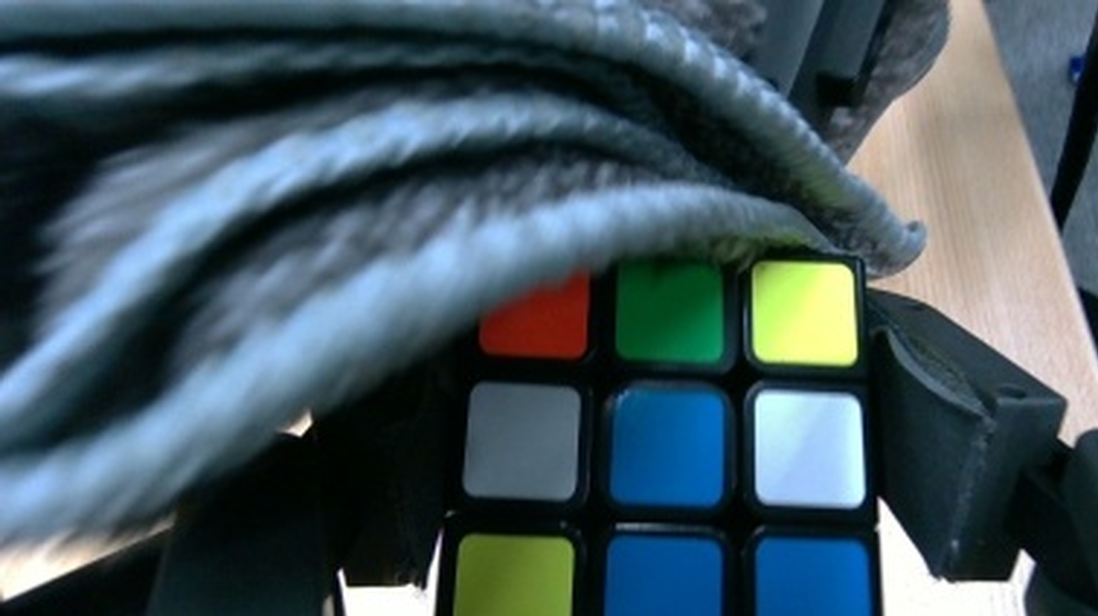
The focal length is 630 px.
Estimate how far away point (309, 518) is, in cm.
6.1
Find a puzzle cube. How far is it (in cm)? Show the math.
Position in the image: (660, 469)
Edge pixels: (460, 466), (872, 466)
Size in the image = 872 - 460 = 412 px
Real size: about 5.4 cm
Distance from the camera = focal length * real size / size in the image = 630 * 5.4 / 412 = 8.3 cm
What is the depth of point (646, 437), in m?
0.083
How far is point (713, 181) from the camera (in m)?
0.081
